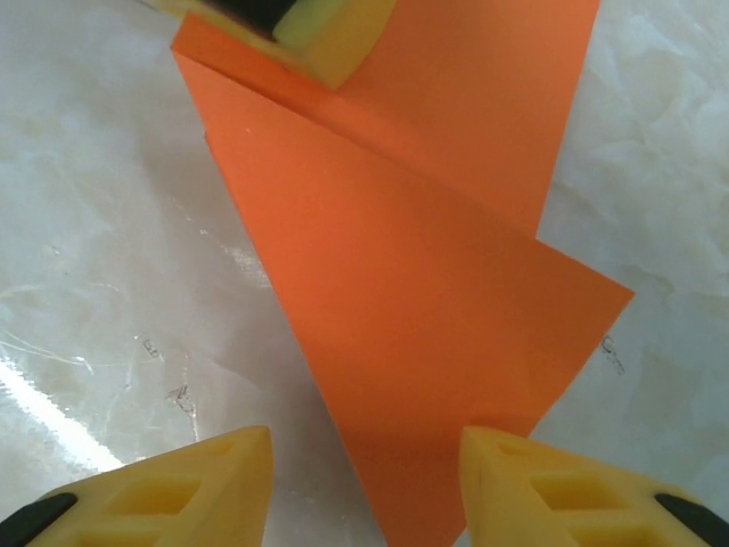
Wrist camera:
[INFO] the spot at (566, 221) vs the spot at (125, 221) farther: The spot at (566, 221).
[INFO] the spot at (436, 464) camera range: 11.3 cm.
[INFO] the spot at (514, 125) z distance from camera: 13.0 cm.
[INFO] camera-to-spot at (641, 287) distance: 14.2 cm.
[INFO] the spot at (123, 258) ↔ the spot at (436, 498) distance: 10.2 cm.
[INFO] depth reading for the spot at (123, 258): 11.6 cm.
